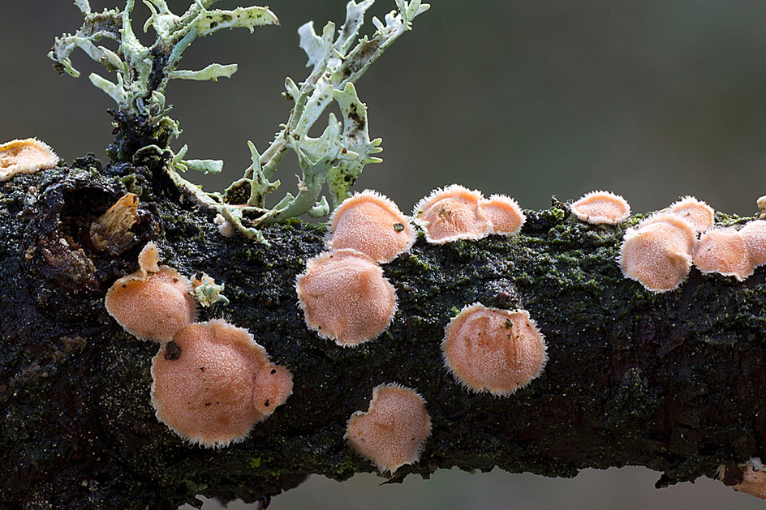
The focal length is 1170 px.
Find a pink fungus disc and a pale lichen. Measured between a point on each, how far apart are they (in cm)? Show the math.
Pink fungus disc: pixel (215, 383), depth ~ 4.6 cm
Pale lichen: pixel (295, 135), depth ~ 5.5 cm
Offset across the image ~ 1.1 cm
Depth offset = 5.5 - 4.6 = 0.9 cm
Distance = sqrt(offset across the image**2 + depth offset**2) = sqrt(1.1**2 + 0.9**2) = 1.4 cm
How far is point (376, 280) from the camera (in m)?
0.048
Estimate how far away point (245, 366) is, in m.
0.047
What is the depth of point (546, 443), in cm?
4.8
